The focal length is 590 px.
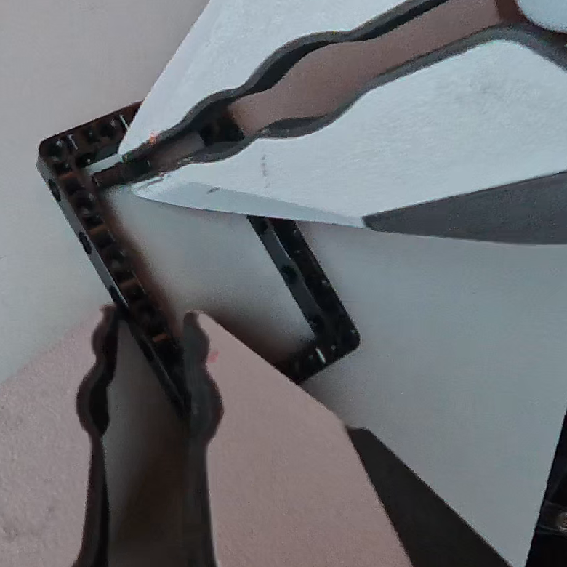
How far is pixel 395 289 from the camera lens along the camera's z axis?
19.5 centimetres

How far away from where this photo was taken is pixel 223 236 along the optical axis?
172 millimetres

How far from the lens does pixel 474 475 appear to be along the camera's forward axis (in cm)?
18.8

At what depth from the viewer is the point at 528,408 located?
20.5 cm

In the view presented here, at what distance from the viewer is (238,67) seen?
13.3 cm

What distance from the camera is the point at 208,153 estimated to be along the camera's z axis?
0.478ft
